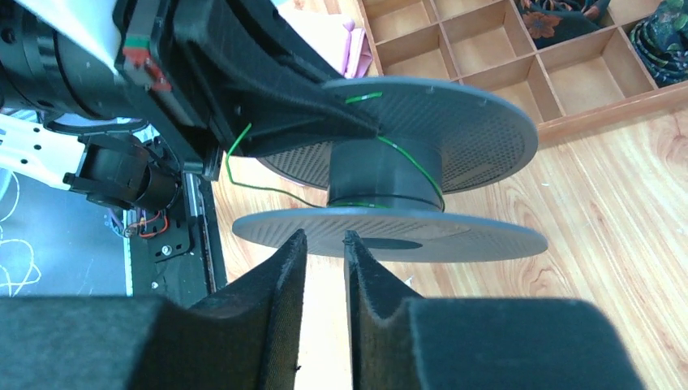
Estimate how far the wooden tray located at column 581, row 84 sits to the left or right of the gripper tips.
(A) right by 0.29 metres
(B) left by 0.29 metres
A
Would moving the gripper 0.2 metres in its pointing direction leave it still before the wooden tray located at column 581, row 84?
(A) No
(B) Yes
B
